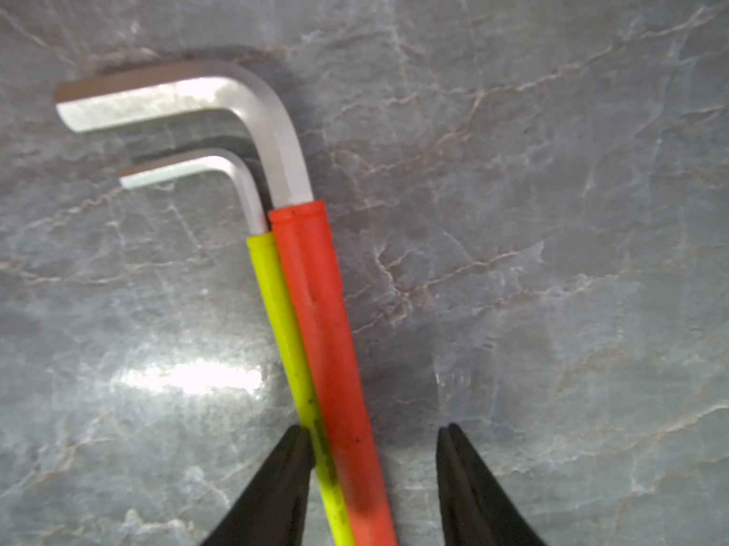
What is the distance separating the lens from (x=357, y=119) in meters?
0.083

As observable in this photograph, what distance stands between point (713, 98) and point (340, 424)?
0.136 m

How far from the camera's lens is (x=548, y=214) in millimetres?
92

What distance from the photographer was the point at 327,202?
87 mm

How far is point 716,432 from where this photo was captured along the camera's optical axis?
115 mm

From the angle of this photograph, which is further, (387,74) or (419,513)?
(419,513)

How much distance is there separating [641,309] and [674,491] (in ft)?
0.242

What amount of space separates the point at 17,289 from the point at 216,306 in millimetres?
51

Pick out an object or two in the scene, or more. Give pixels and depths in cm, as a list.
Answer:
- red hex key (332,332): 8.1 cm

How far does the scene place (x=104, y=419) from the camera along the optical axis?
0.096 m

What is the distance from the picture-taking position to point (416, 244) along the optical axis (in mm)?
91

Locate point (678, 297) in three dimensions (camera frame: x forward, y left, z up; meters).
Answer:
(0.101, -0.102, -0.007)

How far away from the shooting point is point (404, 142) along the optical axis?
0.278 ft

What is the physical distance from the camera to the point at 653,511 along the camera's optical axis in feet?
0.396

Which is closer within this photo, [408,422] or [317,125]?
[317,125]

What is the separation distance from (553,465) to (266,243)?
0.392ft

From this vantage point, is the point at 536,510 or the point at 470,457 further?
the point at 536,510

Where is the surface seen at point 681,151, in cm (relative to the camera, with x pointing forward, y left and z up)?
(9.1, -9.3, 3.3)
